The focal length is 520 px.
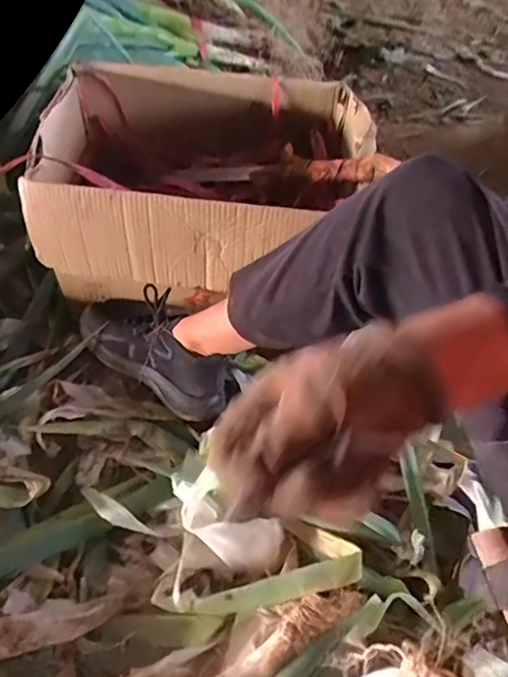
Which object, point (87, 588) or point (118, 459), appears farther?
point (118, 459)

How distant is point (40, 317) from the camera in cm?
84.9

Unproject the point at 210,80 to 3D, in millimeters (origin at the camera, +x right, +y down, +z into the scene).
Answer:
(-68, -404, 812)

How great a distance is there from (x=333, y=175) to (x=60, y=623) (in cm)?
63.8

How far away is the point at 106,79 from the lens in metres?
0.82

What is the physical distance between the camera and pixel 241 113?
834mm

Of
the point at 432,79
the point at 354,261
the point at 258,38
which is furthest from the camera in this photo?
the point at 432,79

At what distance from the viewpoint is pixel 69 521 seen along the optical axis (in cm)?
64.6

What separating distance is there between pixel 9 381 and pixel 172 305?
264mm

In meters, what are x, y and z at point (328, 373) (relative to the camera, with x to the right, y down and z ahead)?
(0.036, 0.017, 0.250)

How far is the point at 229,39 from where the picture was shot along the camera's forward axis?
3.406 ft

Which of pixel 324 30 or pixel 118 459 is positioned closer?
pixel 118 459

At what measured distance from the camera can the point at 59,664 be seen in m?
0.54

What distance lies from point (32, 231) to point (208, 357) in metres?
0.28

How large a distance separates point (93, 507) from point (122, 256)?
12.58 inches

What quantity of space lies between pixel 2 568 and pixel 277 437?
1.696 feet

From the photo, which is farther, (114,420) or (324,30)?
(324,30)

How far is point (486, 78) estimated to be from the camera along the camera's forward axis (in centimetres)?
153.2

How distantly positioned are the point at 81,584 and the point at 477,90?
153.4 cm

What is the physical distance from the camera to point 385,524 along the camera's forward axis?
59.6 centimetres

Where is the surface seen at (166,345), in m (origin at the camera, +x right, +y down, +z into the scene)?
(-0.121, 0.010, 0.716)

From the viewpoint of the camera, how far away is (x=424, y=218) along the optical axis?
447 mm

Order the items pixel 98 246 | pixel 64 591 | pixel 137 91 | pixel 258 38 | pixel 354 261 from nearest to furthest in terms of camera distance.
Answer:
pixel 354 261 < pixel 64 591 < pixel 98 246 < pixel 137 91 < pixel 258 38
